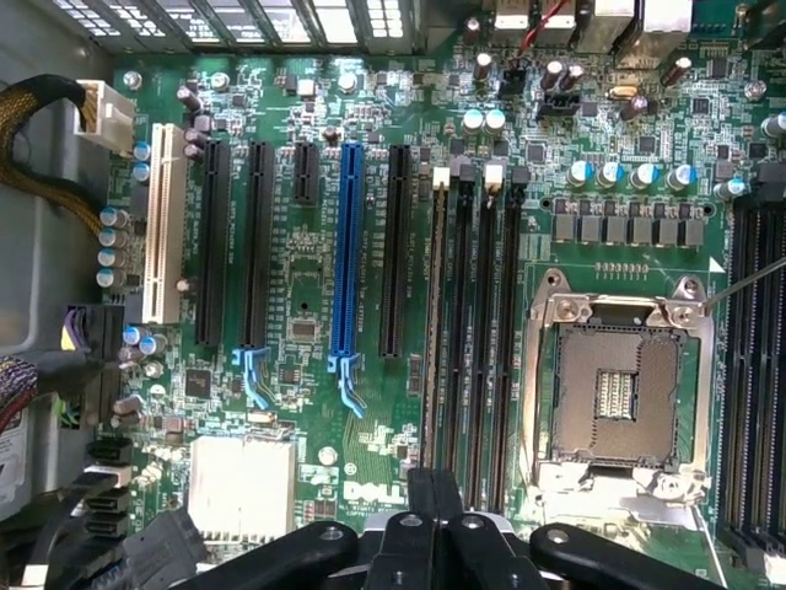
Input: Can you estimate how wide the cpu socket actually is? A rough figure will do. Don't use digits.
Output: eight centimetres
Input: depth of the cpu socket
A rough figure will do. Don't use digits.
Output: twenty centimetres
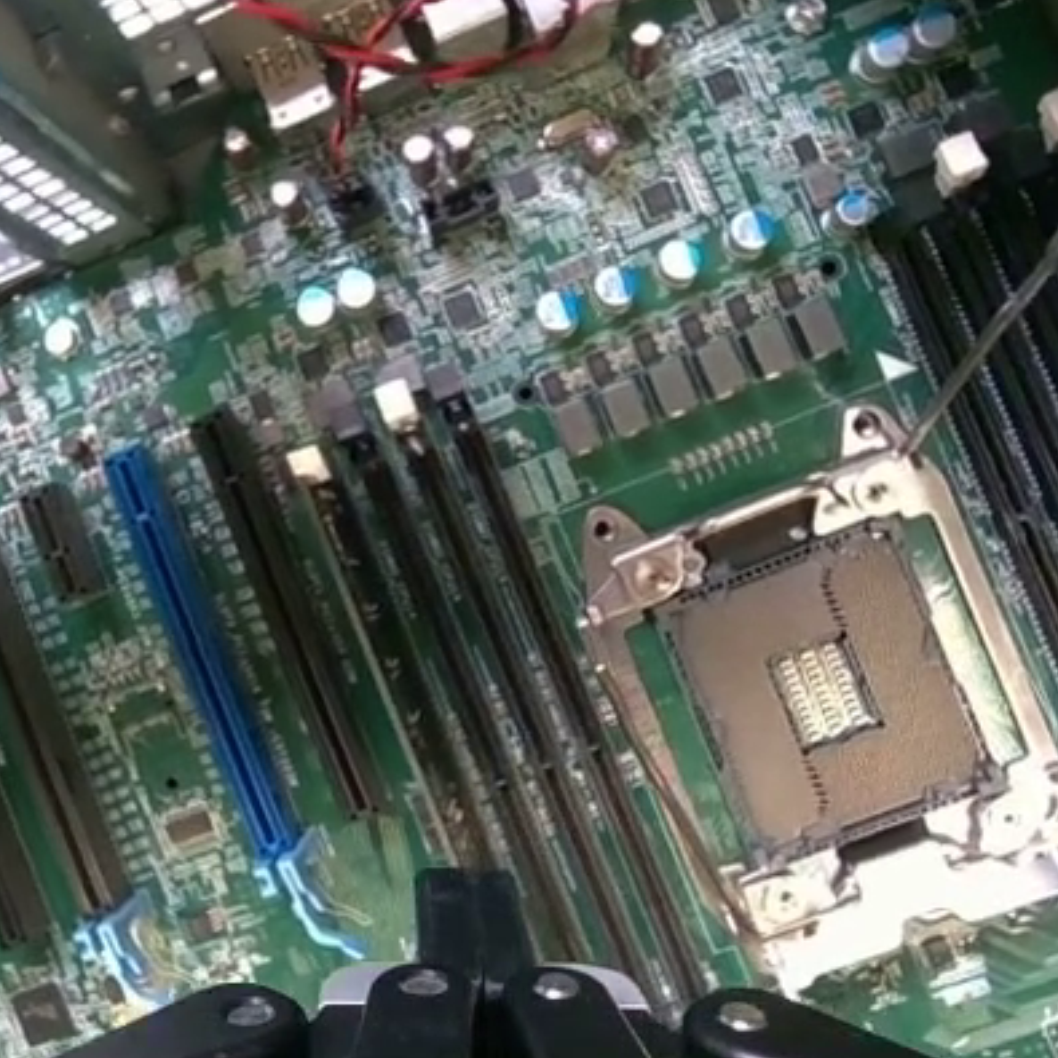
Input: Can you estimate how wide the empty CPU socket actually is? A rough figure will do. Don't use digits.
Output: five centimetres
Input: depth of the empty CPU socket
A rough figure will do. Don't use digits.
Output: twenty-two centimetres
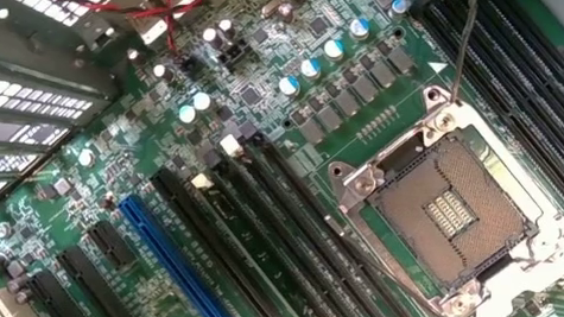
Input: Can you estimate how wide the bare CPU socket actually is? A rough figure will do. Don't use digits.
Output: five centimetres
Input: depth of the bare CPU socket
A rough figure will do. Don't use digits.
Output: twenty-two centimetres
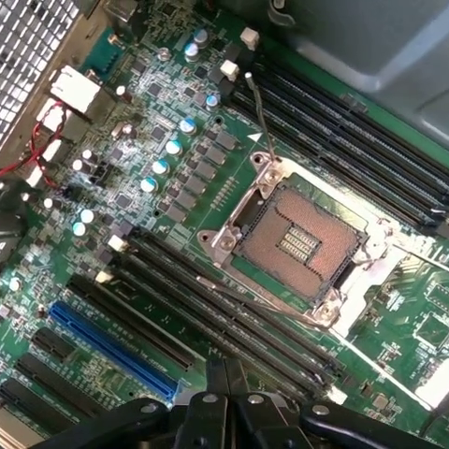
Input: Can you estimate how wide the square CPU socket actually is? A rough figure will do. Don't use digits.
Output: six centimetres
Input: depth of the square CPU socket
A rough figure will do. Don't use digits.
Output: twenty-two centimetres
